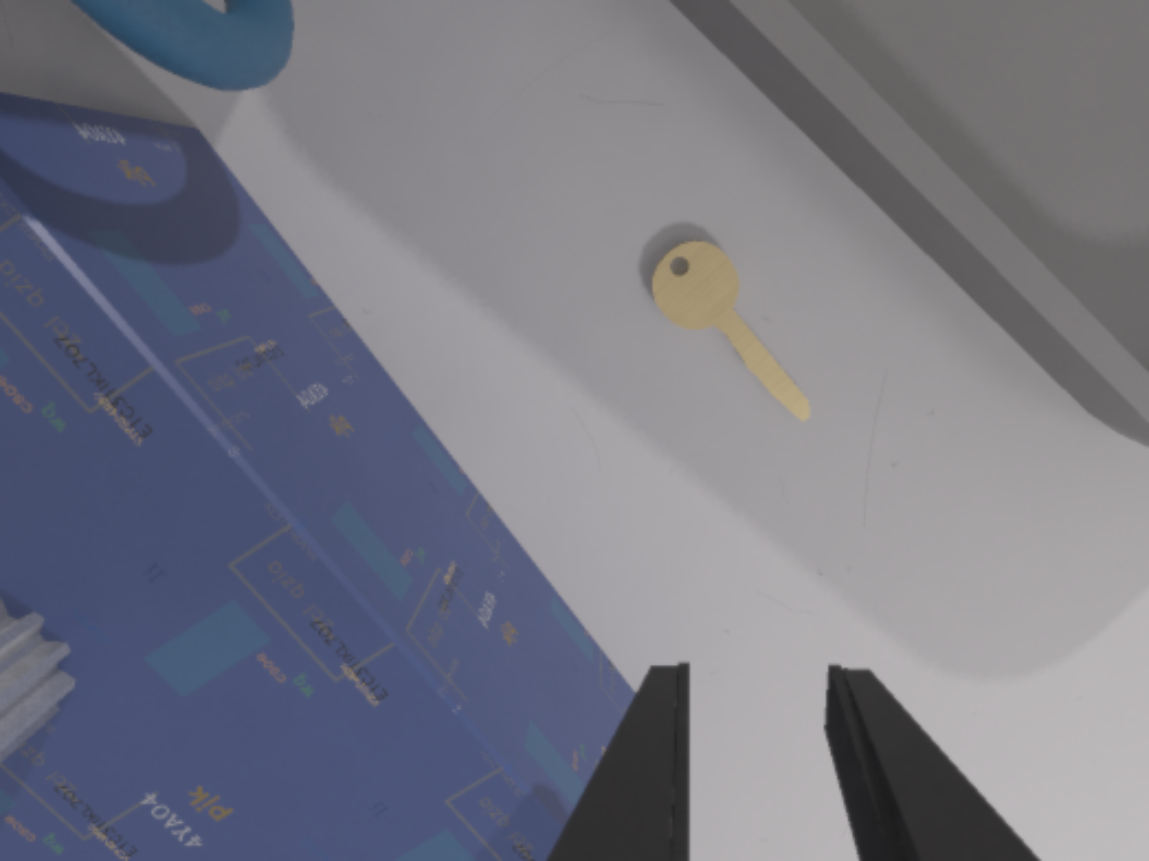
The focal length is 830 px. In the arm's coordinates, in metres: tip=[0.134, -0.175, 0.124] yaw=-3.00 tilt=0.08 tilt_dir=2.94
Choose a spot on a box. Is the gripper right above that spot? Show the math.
Box: pixel (240, 607)
Where the gripper would land: (704, 499)
Error right in the picture ≈ -0.075 m
Error up in the picture ≈ 0.010 m, after correcting for the viewing angle (in raw pixels, the point is below the landing spot)
Picture right, in the arm's axes = (cos(yaw), sin(yaw)) = (cos(-3.00), sin(-3.00)) = (-0.990, -0.141)
Picture up, in the arm's axes = (-sin(yaw), cos(yaw)) = (0.141, -0.990)
Move = error right × picture right + error up × picture up = -0.075 × (-0.990, -0.141) + 0.010 × (0.141, -0.990) = (0.076, 0.001) m
Target = tip + move = (0.134, -0.175) + (0.076, 0.001) = (0.210, -0.174) m
Length of the move = √(0.076² + 0.001²) = 0.076 m
Lined up (within 0.02 m)? 0.076 ≥ 0.02, so no
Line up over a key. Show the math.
Key: pixel (712, 306)
Where the gripper would land: (704, 499)
Error right in the picture ≈ 0.000 m
Error up in the picture ≈ 0.045 m
Picture right, in the arm's axes = (cos(yaw), sin(yaw)) = (cos(-3.00), sin(-3.00)) = (-0.990, -0.141)
Picture up, in the arm's axes = (-sin(yaw), cos(yaw)) = (0.141, -0.990)
Move = error right × picture right + error up × picture up = 0.000 × (-0.990, -0.141) + 0.045 × (0.141, -0.990) = (0.006, -0.045) m
Target = tip + move = (0.134, -0.175) + (0.006, -0.045) = (0.140, -0.220) m
Length of the move = √(0.006² + (-0.045)²) = 0.045 m
Lined up to begin with (within 0.02 m)? 0.045 ≥ 0.02, so no
